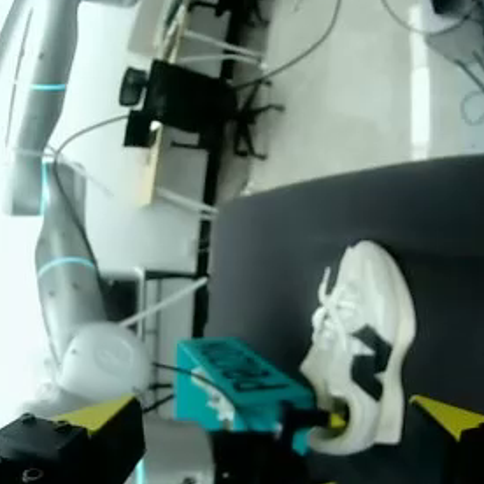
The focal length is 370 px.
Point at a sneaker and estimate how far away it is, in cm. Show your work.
Position in the image: (363, 321)
Endpoints: (312, 343), (406, 355)
Apparent span = √((406 − 312)² + (355 − 343)²) = 95 px
True span ≈ 12.6 cm
Distance from the camera = focal length × true span ÷ apparent span = 370 × 12.6 ÷ 95 = 49.1 cm
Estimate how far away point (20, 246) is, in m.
2.643
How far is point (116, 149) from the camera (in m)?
2.941
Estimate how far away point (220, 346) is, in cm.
87.8
